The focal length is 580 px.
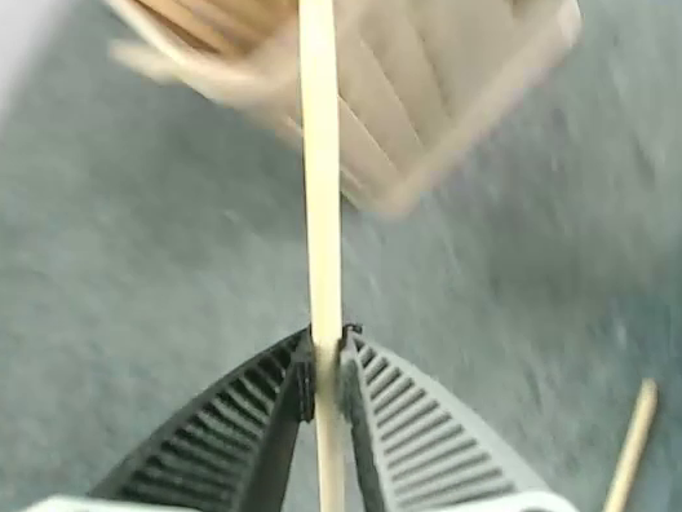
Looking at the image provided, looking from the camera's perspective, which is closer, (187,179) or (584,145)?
(584,145)

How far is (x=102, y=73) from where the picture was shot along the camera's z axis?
1.166ft

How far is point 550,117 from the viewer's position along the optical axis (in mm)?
269

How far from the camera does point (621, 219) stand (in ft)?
0.84

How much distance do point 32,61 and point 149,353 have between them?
0.21 m

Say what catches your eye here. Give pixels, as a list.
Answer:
- pale wooden chopstick (318, 137)

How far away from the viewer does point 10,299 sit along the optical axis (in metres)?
0.36

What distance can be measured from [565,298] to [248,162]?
17.5 centimetres

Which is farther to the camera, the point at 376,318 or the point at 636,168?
the point at 376,318

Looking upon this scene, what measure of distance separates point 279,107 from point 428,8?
63 millimetres

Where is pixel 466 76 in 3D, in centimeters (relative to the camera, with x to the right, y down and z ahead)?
(5.4, -7.7, 25.1)

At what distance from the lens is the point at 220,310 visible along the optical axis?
12.41 inches

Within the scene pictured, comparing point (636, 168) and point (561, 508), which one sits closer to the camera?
point (561, 508)

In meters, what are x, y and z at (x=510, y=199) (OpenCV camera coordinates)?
(0.079, -0.026, 0.271)

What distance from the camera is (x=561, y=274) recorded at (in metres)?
0.26

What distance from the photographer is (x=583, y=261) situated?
25.9 cm

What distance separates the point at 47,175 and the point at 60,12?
105mm

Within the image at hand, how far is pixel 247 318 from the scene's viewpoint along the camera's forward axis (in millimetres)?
309
